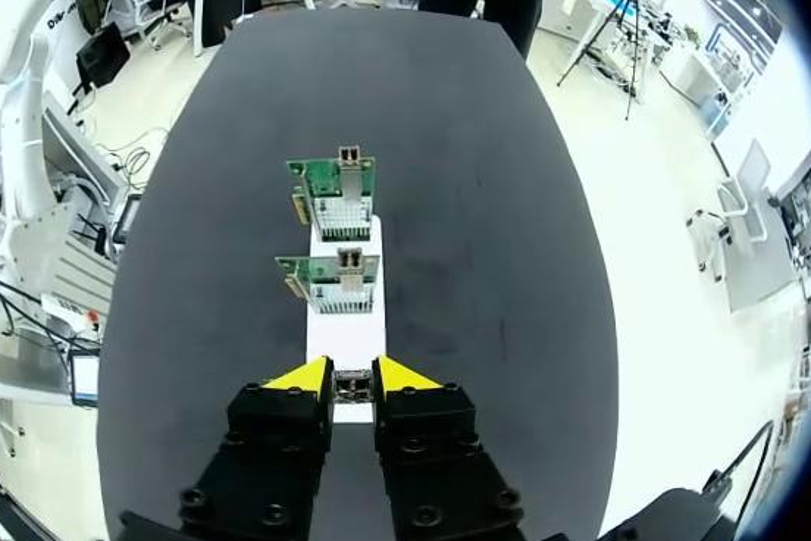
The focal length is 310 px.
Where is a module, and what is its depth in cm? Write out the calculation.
Pixel: (332, 197)
Endpoints: (294, 194), (373, 194)
Size in the image = 373 − 294 = 79 px
Physical size ≈ 6.6 cm
Depth = focal length × physical size ÷ size in the image = 310 × 6.6 ÷ 79 = 25.9 cm
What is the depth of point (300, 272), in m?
0.19
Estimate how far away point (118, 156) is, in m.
1.44
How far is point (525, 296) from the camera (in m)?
0.32
